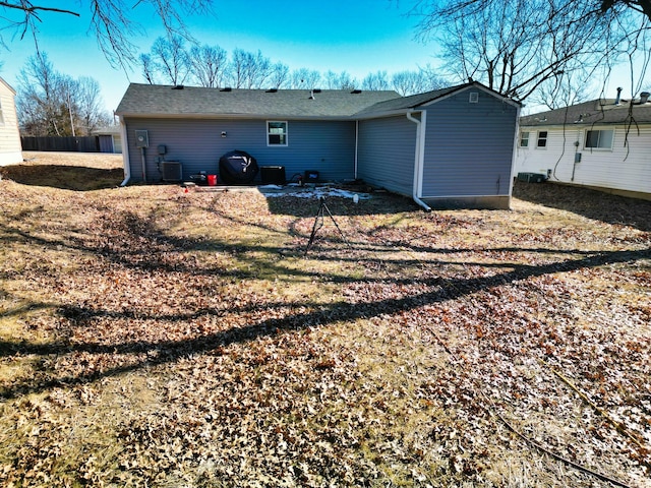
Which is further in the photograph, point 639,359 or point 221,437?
point 639,359

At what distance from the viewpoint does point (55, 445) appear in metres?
2.81

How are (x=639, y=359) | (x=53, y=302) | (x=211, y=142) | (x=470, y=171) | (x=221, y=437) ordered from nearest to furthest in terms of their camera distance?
(x=221, y=437)
(x=639, y=359)
(x=53, y=302)
(x=470, y=171)
(x=211, y=142)

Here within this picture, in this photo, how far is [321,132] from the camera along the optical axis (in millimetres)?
16391

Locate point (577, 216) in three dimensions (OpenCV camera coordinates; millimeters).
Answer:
(7425, -825, 12008)

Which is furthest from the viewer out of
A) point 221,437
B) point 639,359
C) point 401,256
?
point 401,256

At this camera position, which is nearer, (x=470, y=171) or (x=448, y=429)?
(x=448, y=429)

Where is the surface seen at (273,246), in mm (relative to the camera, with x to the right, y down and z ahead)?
(-1011, 49, 7859)

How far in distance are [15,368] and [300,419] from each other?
262 cm

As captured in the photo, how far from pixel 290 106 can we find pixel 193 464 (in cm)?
1559

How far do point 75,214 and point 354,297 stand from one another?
277 inches

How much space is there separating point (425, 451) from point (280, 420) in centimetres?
110

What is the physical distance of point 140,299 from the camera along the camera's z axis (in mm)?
5266

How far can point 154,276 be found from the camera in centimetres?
613

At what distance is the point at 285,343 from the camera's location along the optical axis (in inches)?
171

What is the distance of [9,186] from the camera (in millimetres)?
10664

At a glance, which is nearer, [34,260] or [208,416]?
[208,416]

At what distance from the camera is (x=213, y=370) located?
3.80 meters

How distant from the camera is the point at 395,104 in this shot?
1402 cm

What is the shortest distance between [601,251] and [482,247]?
2287 millimetres

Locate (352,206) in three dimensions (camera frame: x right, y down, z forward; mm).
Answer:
(783, -1078, 11820)

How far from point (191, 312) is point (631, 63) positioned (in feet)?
22.1

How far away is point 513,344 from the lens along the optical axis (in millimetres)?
4391
